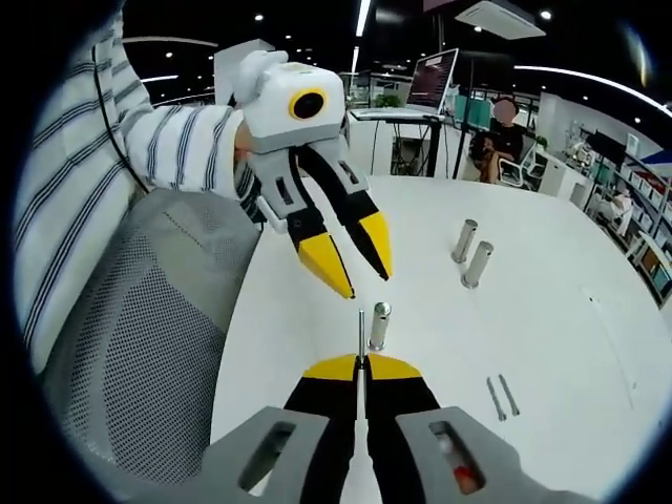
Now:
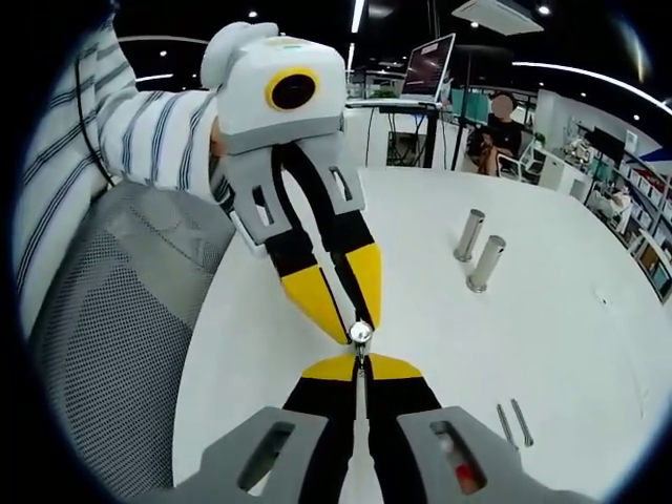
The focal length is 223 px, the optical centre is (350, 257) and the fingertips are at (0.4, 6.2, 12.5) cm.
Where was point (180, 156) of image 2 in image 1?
[205, 161]
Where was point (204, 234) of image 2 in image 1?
[231, 237]
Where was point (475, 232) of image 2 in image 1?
[469, 239]
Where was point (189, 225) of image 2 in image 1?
[218, 229]
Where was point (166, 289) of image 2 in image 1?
[199, 287]
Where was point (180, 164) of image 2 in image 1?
[205, 167]
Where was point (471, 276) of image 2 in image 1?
[465, 275]
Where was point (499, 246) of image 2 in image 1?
[487, 250]
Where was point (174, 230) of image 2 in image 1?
[205, 234]
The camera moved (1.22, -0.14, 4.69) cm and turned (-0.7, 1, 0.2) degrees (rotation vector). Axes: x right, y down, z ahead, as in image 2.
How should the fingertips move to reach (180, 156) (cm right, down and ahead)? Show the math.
Same point in image 1: (205, 161)
Lens distortion: too large to triangulate
Depth ≈ 14.1 cm
Right of the camera ≈ -15.4 cm
Down from the camera ≈ -9.0 cm
From the fingertips = (right, down, depth) - fingertips = (-15.4, -9.0, 14.1) - (0.4, 6.2, 12.5) = (-15.8, -15.2, 1.6) cm
Is that point where the fingertips would close? no
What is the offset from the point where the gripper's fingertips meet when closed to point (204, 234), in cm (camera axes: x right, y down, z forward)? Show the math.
Same point in image 1: (231, 237)
Lens distortion: too large to triangulate
Depth ≈ 25.7 cm
Right of the camera ≈ -20.1 cm
Down from the camera ≈ -3.1 cm
From the fingertips = (right, down, depth) - fingertips = (-20.1, -3.1, 25.7) - (0.4, 6.2, 12.5) = (-20.5, -9.3, 13.2) cm
Is that point where the fingertips would close? no
